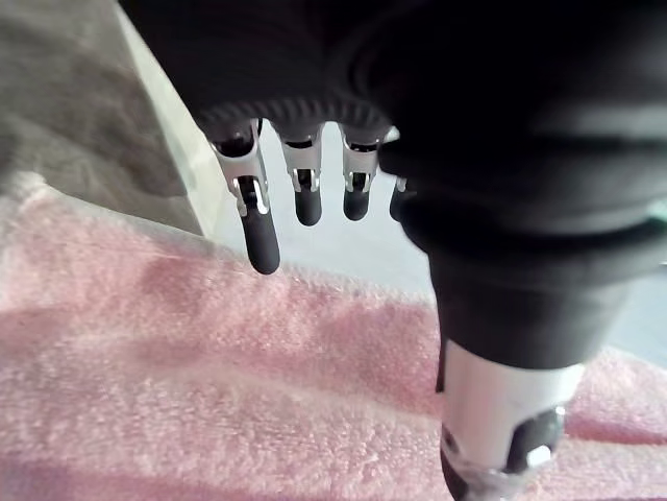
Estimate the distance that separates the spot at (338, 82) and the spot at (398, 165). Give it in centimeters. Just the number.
2.3
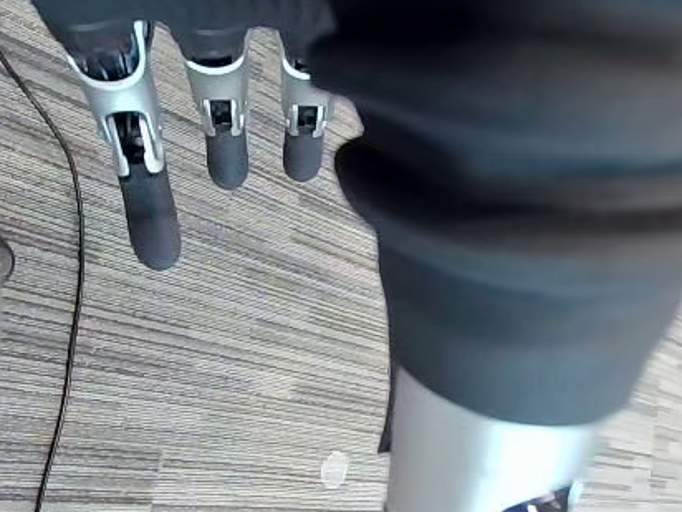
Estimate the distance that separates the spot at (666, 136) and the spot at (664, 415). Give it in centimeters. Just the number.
171.3
